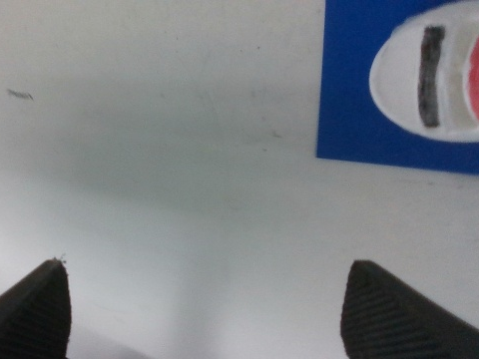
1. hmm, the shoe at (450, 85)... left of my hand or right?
right
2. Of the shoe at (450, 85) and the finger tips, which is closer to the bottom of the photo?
the finger tips
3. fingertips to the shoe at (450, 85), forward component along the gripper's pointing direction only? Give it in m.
0.098 m
